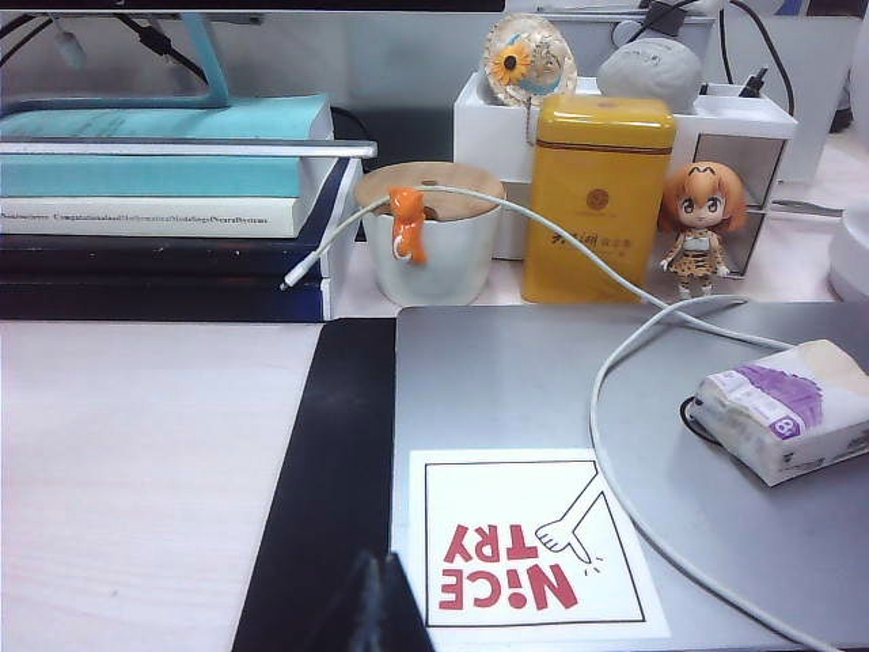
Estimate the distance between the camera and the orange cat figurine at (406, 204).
The orange cat figurine at (406, 204) lies at roughly 371 mm from the camera.

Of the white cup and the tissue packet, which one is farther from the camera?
Given the tissue packet and the white cup, the farther one from the lens is the white cup.

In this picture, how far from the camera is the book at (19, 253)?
In camera coordinates, the book at (19, 253) has a depth of 406 mm.

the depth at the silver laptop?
The silver laptop lies at roughly 334 mm from the camera.

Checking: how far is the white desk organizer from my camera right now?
The white desk organizer is at a depth of 419 mm.

